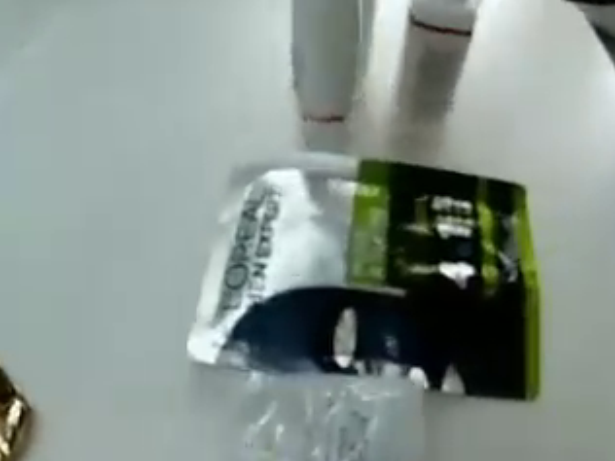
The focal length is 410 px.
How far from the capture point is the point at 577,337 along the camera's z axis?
167 millimetres

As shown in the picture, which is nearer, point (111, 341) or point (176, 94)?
point (111, 341)

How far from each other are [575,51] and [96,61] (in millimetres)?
424

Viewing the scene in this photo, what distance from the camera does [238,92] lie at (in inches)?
10.10

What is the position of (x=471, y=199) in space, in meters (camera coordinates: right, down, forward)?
(0.085, -0.019, 0.204)

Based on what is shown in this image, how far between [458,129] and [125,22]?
314mm

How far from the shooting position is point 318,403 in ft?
0.389

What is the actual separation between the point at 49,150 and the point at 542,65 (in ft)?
1.237

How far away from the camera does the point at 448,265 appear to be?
0.182 metres

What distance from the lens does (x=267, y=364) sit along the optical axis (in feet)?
0.529

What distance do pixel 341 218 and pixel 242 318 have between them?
2.57 inches

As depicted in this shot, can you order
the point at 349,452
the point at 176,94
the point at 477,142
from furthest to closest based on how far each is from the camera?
the point at 176,94 > the point at 477,142 > the point at 349,452

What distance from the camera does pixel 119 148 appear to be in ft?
0.777

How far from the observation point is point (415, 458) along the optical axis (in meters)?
0.109

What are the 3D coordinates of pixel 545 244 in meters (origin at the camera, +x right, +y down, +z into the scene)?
(0.126, 0.001, 0.194)

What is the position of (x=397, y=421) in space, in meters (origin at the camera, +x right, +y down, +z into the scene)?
(0.028, 0.058, 0.115)

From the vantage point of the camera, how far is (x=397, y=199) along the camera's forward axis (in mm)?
201

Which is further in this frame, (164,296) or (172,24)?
(172,24)

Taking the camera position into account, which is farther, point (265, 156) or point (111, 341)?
point (265, 156)

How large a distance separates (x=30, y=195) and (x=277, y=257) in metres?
0.174

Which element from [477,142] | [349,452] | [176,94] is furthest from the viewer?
[176,94]

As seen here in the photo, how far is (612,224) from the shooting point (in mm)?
203

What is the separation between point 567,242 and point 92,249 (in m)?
0.255
